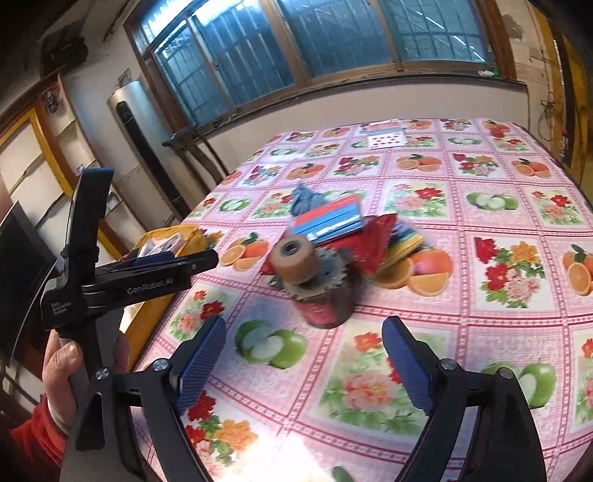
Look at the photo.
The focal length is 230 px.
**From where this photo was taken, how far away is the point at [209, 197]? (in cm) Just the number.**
56.1

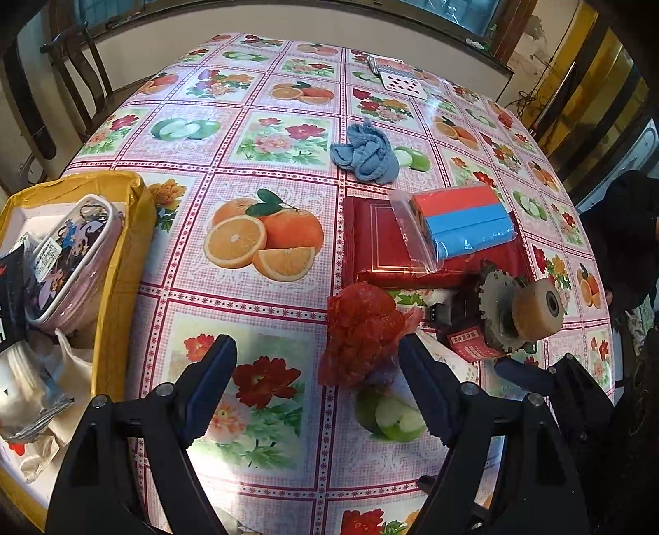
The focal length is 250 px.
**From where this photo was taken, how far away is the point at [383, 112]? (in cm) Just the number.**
30.0

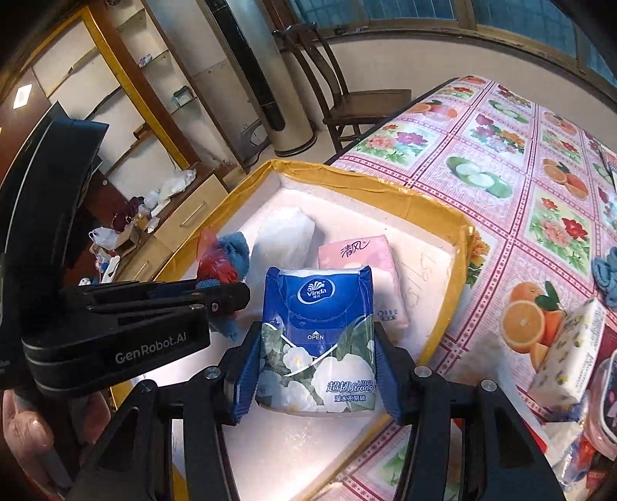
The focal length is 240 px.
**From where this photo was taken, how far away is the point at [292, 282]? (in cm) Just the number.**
11.3

